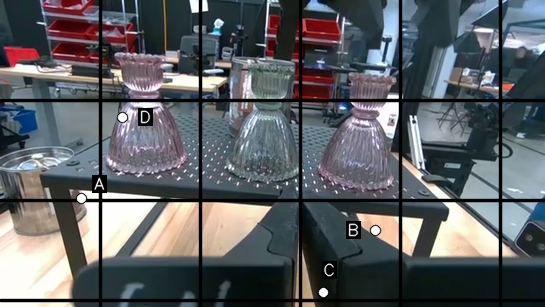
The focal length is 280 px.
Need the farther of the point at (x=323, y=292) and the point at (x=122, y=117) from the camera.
The point at (x=122, y=117).

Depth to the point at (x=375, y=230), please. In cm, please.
Approximately 40.4cm.

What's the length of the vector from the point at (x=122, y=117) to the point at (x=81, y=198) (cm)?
Approximately 23.2cm.

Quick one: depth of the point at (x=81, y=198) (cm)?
Approximately 38.0cm.

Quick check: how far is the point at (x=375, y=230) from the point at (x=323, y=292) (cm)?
Approximately 36.3cm.

